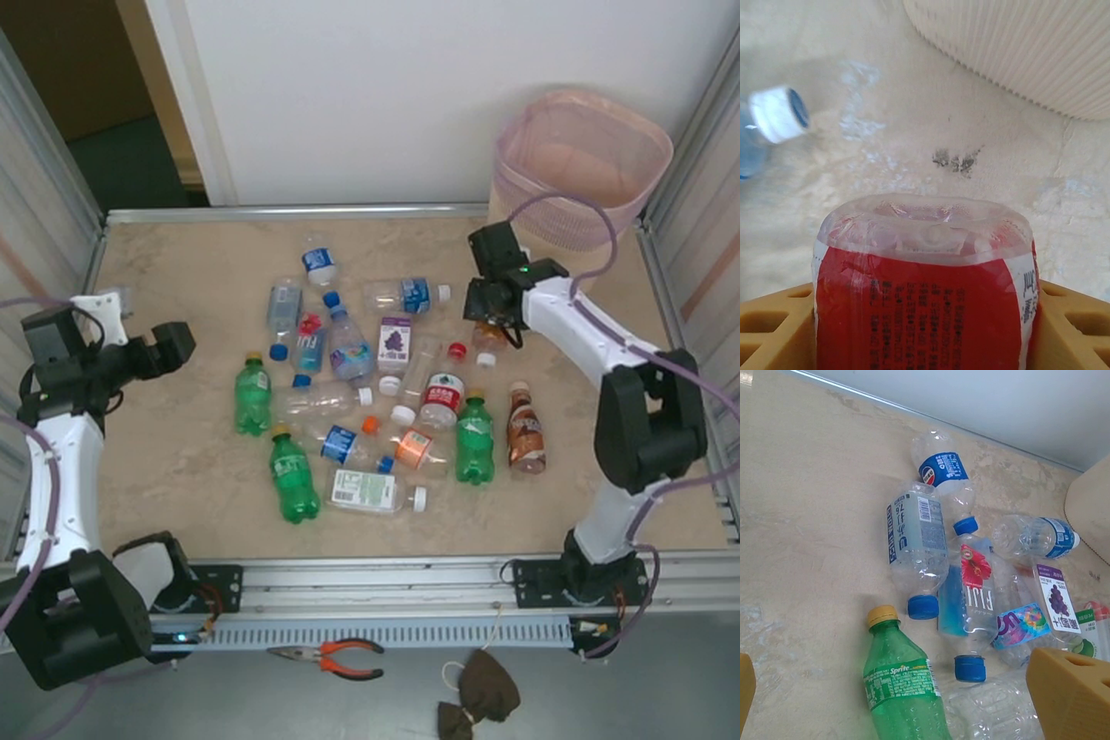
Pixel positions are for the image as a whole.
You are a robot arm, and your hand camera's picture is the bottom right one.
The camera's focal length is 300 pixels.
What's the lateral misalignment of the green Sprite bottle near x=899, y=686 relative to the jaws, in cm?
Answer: 1.1 cm right
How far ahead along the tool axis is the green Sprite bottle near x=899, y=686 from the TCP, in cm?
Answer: 10.1 cm
